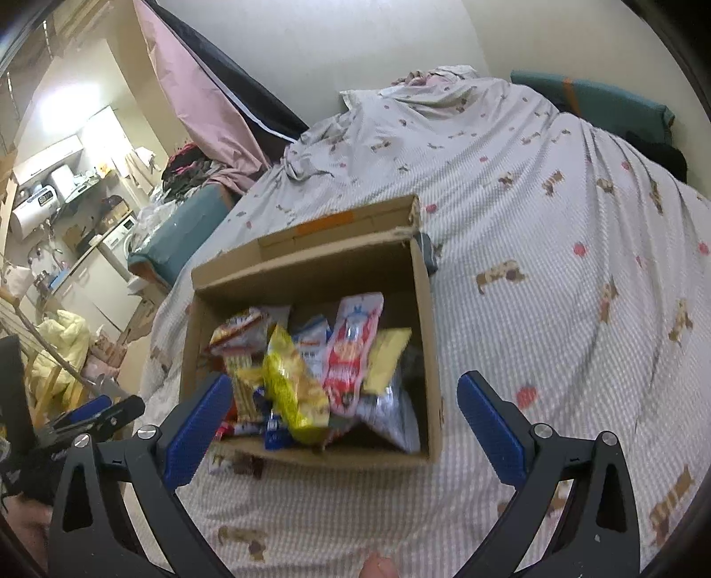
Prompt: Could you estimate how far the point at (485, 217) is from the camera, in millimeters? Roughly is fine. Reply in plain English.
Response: About 411 millimetres.

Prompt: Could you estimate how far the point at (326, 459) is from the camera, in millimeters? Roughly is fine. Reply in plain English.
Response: About 200 millimetres.

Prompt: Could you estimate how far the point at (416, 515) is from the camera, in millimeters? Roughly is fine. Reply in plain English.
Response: About 184 millimetres.

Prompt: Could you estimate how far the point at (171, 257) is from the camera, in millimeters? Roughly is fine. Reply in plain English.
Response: About 555 millimetres.

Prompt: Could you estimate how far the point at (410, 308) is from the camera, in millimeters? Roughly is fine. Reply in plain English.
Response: About 311 millimetres.

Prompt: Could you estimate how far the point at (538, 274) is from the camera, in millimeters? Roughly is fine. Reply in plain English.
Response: About 294 millimetres.

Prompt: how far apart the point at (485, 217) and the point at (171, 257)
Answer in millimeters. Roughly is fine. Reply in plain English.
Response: Looks like 671 millimetres.

